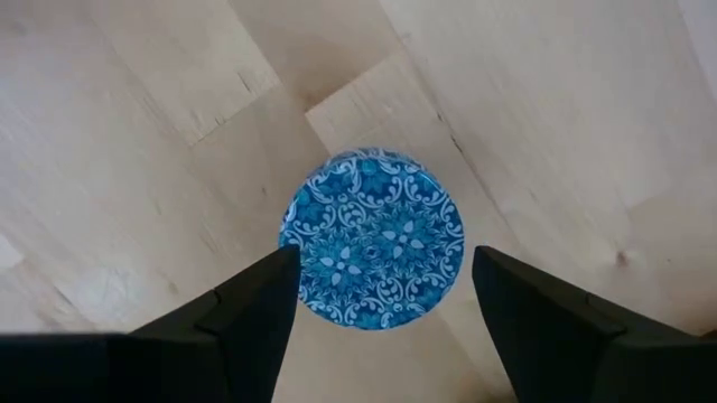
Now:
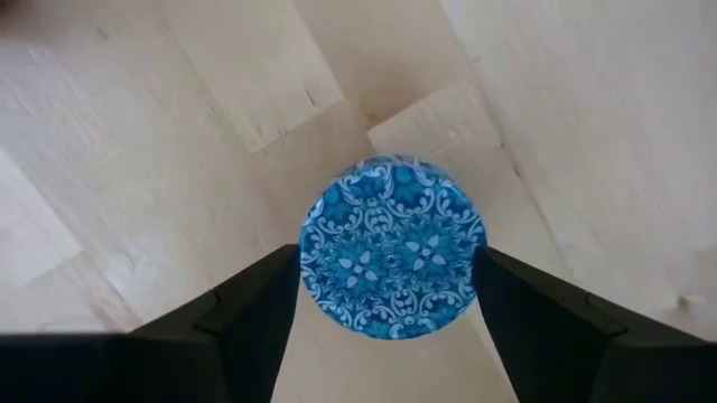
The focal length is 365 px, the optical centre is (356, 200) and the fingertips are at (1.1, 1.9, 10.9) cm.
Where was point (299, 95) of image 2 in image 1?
[233, 83]
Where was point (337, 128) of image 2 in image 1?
[274, 112]
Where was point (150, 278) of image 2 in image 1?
[102, 281]
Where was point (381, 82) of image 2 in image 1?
[314, 63]
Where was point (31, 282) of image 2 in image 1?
out of view
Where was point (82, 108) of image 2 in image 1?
[7, 109]
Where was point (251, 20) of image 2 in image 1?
[178, 10]
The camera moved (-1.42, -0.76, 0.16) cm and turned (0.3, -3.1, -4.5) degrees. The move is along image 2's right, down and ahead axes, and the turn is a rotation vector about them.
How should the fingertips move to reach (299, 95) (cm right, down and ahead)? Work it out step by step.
In image 1: (233, 83)
Lens distortion: small
With the camera's turn undone = (233, 83) rotated by (-0.3, 3.1, 4.5) degrees = (264, 79)
Shift in x = 264 - 299 = -35 px
Pixels from centre = 264 - 356 = -92 px
Depth = (focal length × move right - pixels from centre × move ahead) / shift = (365 × (-1.42) - (-92) × 0.16) / (-35) = (-518.3 - (-14.72)) / (-35) = -503.58 / (-35) = 14.4 cm
Right of the camera = (x - centre x) × depth / focal length = (299 - 356) × 14.4 / 365 = -2.2 cm
Down from the camera = (y - centre y) × depth / focal length = (95 - 200) × 14.4 / 365 = -4.1 cm
Offset = (right, down, depth) - fingertips = (-2.2, -4.1, 14.4) - (1.1, 1.9, 10.9) = (-3.3, -6.0, 3.5) cm
Is that point where the fingertips would close? no
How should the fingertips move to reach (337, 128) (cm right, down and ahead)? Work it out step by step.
In image 1: (274, 112)
Lens distortion: small
With the camera's turn undone = (274, 112) rotated by (-0.3, 3.1, 4.5) degrees = (302, 110)
Shift in x = 302 - 337 = -35 px
Pixels from centre = 302 - 356 = -54 px
Depth = (focal length × move right - pixels from centre × move ahead) / shift = (365 × (-1.42) - (-54) × 0.16) / (-35) = (-518.3 - (-8.64)) / (-35) = -509.66 / (-35) = 14.6 cm
Right of the camera = (x - centre x) × depth / focal length = (337 - 356) × 14.6 / 365 = -0.8 cm
Down from the camera = (y - centre y) × depth / focal length = (128 - 200) × 14.6 / 365 = -2.9 cm
Offset = (right, down, depth) - fingertips = (-0.8, -2.9, 14.6) - (1.1, 1.9, 10.9) = (-1.9, -4.8, 3.7) cm
Is that point where the fingertips would close? no
